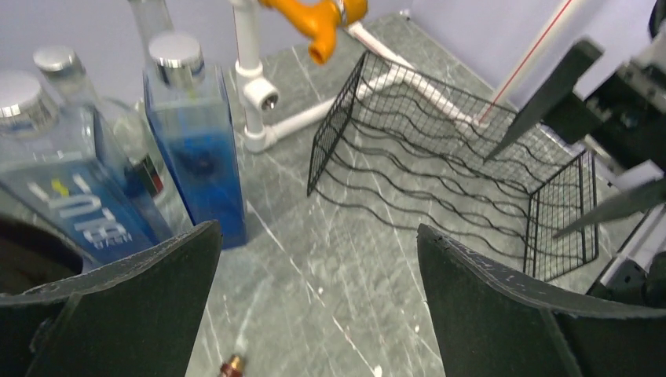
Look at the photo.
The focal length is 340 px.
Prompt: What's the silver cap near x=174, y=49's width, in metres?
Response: 0.032 metres

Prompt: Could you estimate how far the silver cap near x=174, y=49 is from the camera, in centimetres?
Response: 23.1 centimetres

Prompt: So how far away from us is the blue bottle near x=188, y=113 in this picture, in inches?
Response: 9.9 inches

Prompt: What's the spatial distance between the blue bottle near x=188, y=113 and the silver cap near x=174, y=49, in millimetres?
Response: 45 millimetres

